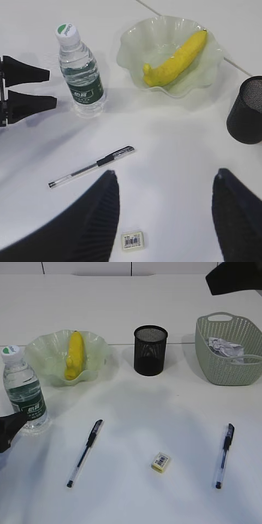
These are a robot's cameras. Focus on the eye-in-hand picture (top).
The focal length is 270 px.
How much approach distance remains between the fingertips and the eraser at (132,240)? That'd be 0.195 meters.
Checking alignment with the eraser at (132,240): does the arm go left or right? left
